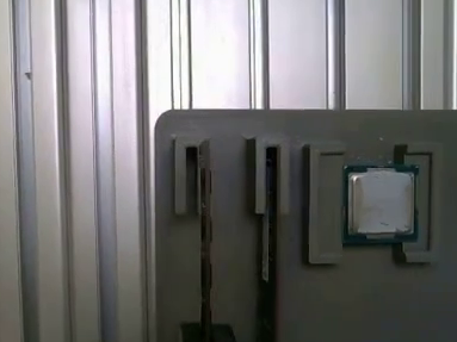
width across the square silver processor (m): 0.032
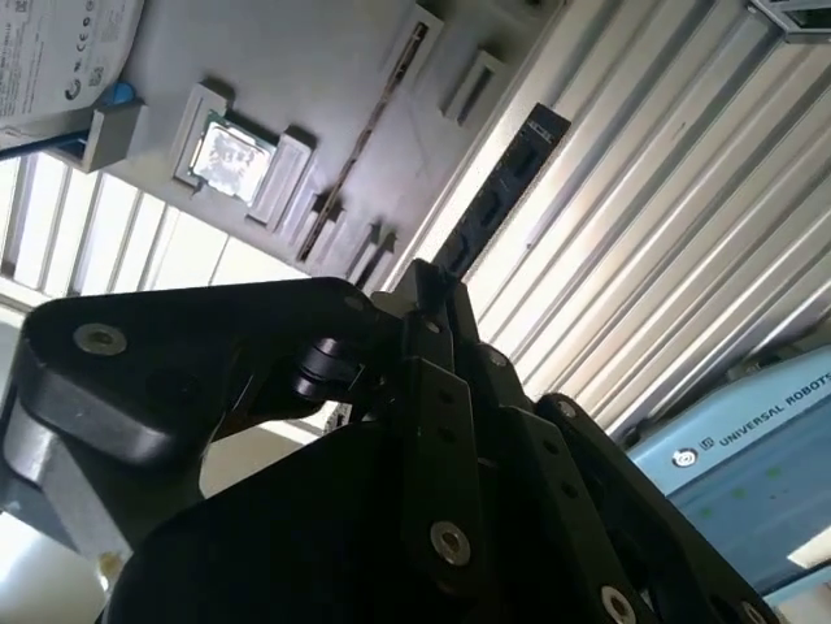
width across the square metal processor socket (m): 0.036
